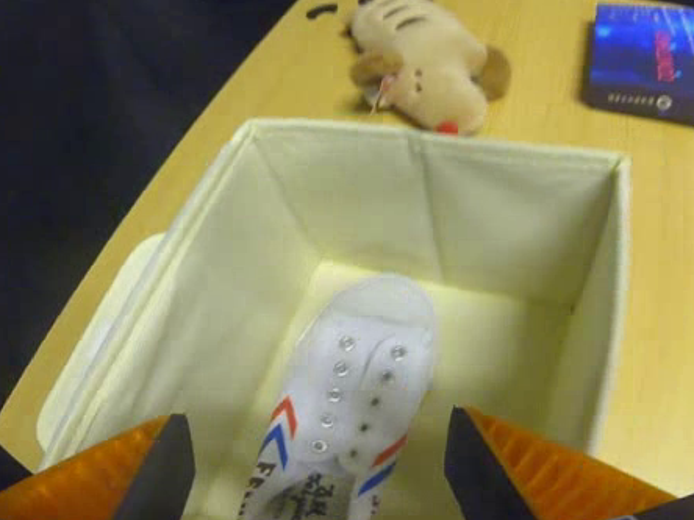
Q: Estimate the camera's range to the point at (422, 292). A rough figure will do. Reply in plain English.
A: It's 0.35 metres away.
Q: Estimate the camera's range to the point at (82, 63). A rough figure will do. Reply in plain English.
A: It's 0.75 metres away.
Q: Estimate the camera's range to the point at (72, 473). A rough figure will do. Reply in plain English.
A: It's 0.10 metres away.
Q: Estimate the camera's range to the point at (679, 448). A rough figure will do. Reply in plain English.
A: It's 0.26 metres away.
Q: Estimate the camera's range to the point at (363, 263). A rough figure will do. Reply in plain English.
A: It's 0.37 metres away.
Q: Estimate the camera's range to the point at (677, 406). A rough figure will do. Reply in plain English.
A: It's 0.27 metres away.
